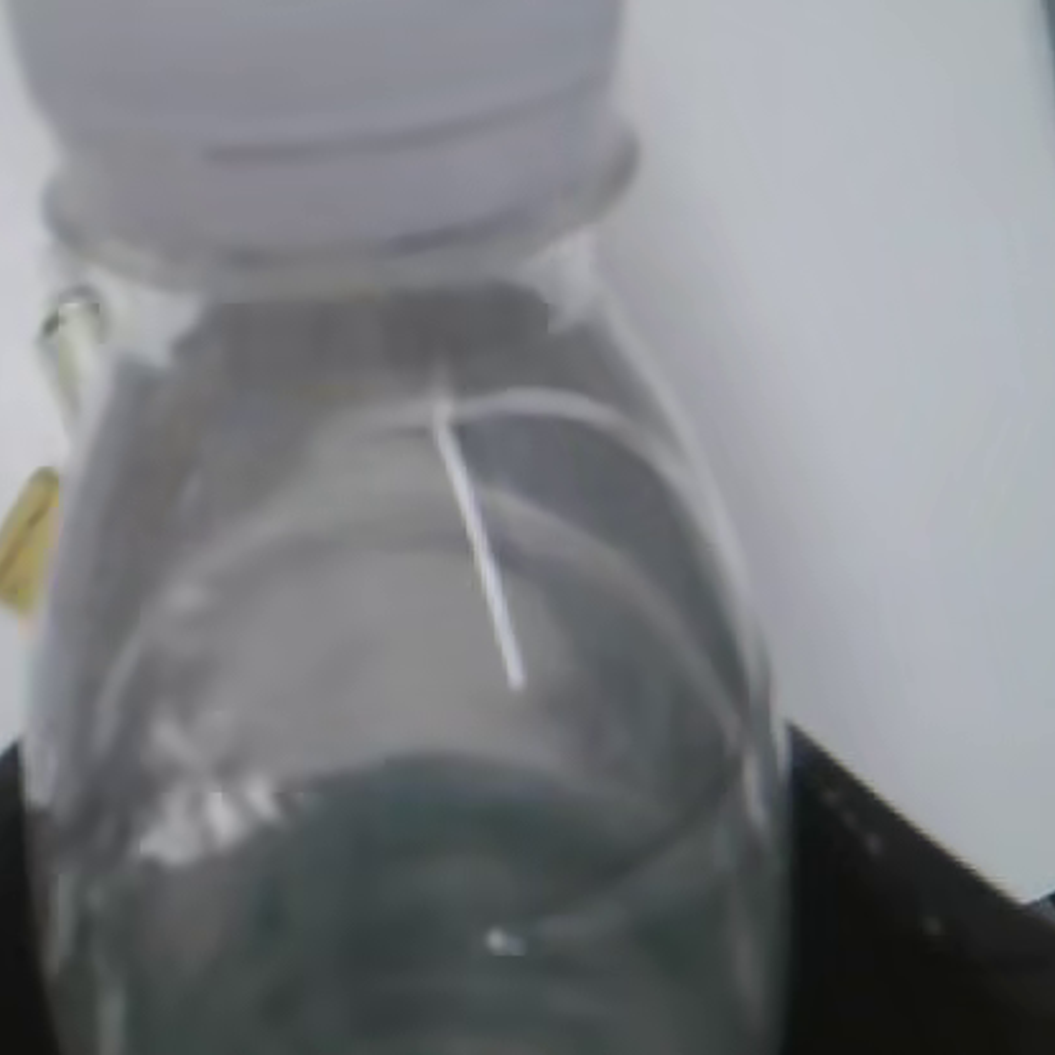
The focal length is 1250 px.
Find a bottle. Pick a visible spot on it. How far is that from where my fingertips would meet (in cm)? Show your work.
Where the fingertips would meet: at (408, 794), depth: about 12.0 cm
Bottle: at (324, 225), depth: about 29.7 cm
Ahead = object depth - fingertip depth = 29.7 - 12.0 = 17.7 cm
Right of the fingertips: about -1.6 cm
Down from the fingertips: about -8.8 cm
Straight-line distance = sqrt(ahead^2 + right^2 + down^2) = sqrt(17.7^2 + (-1.6)^2 + (-8.8)^2) = 19.8 cm
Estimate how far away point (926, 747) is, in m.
0.32
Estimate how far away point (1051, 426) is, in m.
0.31
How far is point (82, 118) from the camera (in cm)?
28.2
